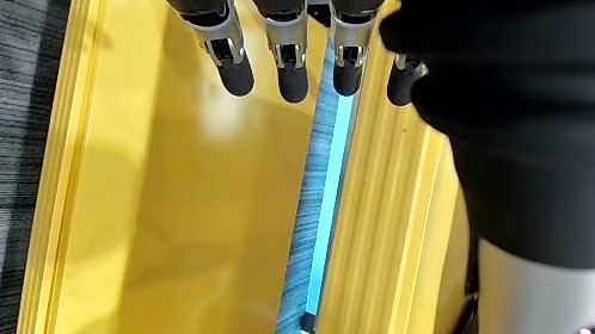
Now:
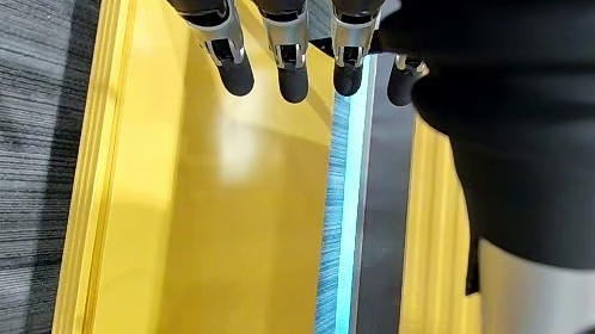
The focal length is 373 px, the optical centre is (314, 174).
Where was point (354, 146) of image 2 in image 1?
[343, 114]
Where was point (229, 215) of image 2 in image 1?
[204, 173]
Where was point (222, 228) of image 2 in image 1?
[196, 185]
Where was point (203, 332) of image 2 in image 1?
[173, 279]
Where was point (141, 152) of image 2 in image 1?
[115, 106]
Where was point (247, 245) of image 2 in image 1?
[221, 203]
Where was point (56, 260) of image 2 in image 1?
[33, 203]
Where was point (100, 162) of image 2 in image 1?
[74, 114]
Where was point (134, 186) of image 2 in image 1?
[107, 140]
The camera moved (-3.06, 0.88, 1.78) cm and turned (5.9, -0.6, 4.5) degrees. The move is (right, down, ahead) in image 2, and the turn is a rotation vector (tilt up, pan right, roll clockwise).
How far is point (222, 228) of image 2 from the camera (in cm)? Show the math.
Same point in image 1: (196, 185)
Lens distortion: small
With the camera's turn undone = (196, 185) rotated by (-5.9, 0.6, -4.5) degrees = (202, 233)
Shift in x = 202 - 222 = -20 px
Pixels from centre = 202 - 314 = -112 px
Depth = (focal length · move right - pixels from centre · move ahead) / shift = (373 · (-3.06) - (-112) · 1.78) / (-20) = (-1141.38 - (-199.36)) / (-20) = -942.02 / (-20) = 47.1 cm
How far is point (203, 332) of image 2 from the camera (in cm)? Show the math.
Same point in image 1: (173, 279)
Lens distortion: small
With the camera's turn undone = (173, 279) rotated by (-5.9, 0.6, -4.5) degrees = (183, 332)
Shift in x = 183 - 203 = -20 px
Pixels from centre = 183 - 314 = -131 px
Depth = (focal length · move right - pixels from centre · move ahead) / shift = (373 · (-3.06) - (-131) · 1.78) / (-20) = (-1141.38 - (-233.18)) / (-20) = -908.2 / (-20) = 45.4 cm
